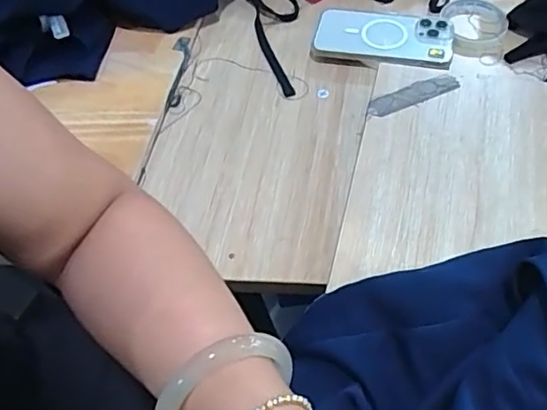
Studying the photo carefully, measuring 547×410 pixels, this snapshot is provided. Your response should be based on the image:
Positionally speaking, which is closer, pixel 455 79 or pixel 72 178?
pixel 72 178

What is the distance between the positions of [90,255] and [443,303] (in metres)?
0.229

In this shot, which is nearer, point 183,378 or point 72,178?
point 183,378

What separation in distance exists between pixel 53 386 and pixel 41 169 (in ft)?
0.557

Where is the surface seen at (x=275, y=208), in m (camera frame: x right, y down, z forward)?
(0.007, 0.002, 0.524)

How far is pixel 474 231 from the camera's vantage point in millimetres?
425

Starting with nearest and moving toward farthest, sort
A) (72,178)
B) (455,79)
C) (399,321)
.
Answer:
(72,178)
(399,321)
(455,79)

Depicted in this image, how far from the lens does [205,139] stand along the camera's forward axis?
1.874ft

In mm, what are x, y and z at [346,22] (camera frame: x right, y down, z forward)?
(89, -217, 617)

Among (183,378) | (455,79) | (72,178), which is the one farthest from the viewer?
(455,79)

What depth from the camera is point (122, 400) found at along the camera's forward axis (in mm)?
422

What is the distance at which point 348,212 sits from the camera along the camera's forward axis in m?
0.464

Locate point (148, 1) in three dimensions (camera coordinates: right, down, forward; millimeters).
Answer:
(-134, -231, 631)

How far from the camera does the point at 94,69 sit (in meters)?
0.633

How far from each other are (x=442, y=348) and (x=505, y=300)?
55 mm

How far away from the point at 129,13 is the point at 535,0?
496mm

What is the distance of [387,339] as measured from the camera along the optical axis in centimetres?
38.2

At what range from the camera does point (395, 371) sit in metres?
0.366

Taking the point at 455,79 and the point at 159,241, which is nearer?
the point at 159,241

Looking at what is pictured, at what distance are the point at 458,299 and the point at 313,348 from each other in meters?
0.108

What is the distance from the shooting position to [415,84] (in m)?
0.521

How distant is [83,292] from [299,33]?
42.3cm

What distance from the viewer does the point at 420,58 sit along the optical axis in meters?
0.575
